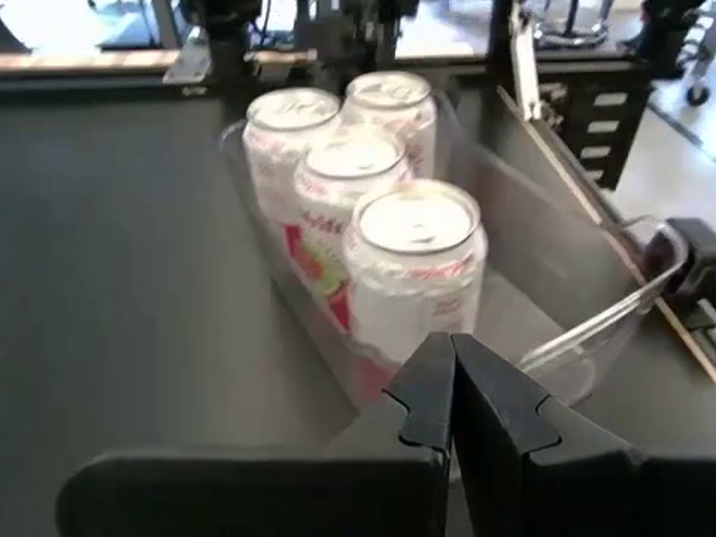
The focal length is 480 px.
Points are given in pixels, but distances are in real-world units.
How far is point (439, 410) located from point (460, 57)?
72.1 cm

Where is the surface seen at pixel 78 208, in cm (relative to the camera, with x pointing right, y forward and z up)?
(-25.5, 46.8, 5.5)

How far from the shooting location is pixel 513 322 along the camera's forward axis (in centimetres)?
33.1

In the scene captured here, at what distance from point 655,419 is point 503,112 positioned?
43.7 centimetres

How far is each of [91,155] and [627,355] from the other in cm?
55.1

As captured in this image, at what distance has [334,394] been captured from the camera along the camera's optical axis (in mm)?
299

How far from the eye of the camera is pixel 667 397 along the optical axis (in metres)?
0.276

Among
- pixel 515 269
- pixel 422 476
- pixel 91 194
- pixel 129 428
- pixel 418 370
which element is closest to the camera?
pixel 422 476

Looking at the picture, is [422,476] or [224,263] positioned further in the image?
[224,263]

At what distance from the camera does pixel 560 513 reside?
1.88 inches

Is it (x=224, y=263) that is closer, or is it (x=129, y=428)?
(x=129, y=428)

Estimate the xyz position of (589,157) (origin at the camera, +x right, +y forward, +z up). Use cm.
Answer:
(38.4, 76.6, 18.4)

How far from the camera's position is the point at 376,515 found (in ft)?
0.115

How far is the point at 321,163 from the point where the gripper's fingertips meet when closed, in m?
0.172

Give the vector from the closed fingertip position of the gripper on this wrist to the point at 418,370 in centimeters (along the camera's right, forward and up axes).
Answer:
(-1.1, -2.6, 0.3)

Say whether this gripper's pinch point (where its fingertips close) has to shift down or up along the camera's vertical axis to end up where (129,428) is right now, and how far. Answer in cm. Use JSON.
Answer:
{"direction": "down", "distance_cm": 7.3}

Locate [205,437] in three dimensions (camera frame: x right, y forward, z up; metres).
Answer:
(-0.086, 0.284, -0.097)

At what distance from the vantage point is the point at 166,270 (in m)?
0.396

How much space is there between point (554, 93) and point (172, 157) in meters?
0.527

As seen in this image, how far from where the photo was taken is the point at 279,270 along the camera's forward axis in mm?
380

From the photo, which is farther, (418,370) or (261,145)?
(261,145)

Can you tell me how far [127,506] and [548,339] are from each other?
0.318m

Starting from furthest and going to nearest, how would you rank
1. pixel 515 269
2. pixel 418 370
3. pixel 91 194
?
pixel 91 194, pixel 515 269, pixel 418 370

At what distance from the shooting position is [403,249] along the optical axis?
213 millimetres

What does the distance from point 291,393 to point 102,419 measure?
11.0 cm

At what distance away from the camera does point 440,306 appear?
0.736 feet

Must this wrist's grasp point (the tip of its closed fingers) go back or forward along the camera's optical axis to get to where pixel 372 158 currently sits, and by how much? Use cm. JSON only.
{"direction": "forward", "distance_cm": 15.0}
